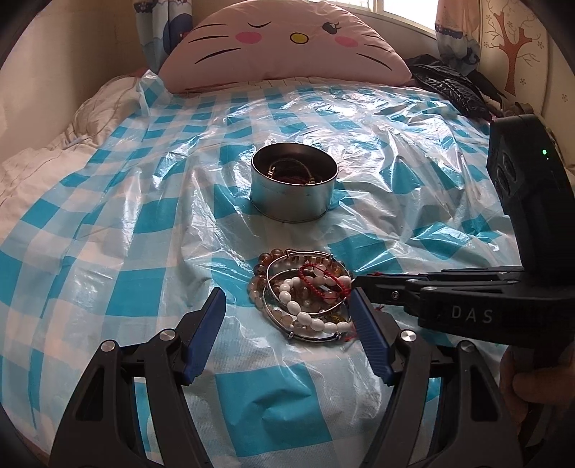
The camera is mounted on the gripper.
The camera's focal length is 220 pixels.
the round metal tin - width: 8.8 cm
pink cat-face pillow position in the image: column 284, row 43
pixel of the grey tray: not visible
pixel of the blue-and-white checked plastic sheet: column 144, row 223
